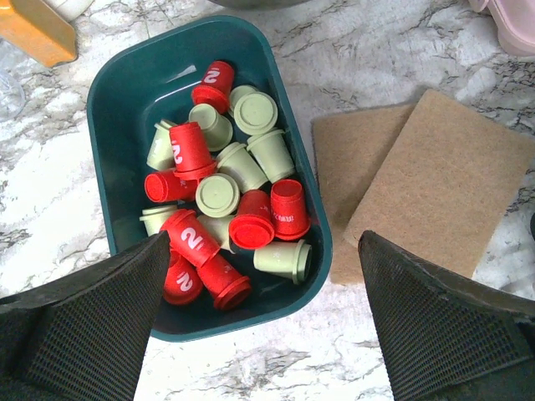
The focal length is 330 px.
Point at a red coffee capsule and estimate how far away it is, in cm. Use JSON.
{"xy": [252, 230], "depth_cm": 25.3}
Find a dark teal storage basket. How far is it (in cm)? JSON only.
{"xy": [144, 87], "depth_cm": 31.3}
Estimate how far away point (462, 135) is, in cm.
26.5
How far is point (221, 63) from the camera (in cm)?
30.2
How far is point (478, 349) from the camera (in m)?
0.07
